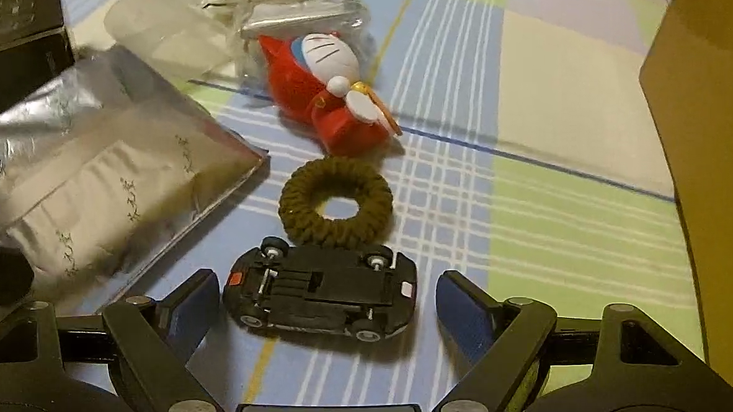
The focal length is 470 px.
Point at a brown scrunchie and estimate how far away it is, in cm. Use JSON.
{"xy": [323, 178], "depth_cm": 19.7}
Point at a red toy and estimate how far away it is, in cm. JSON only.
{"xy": [313, 72], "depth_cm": 20.9}
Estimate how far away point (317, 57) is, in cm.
21.1
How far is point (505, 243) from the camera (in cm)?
19.1
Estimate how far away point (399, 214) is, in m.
0.199
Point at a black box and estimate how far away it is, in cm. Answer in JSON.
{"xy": [20, 44], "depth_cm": 14.5}
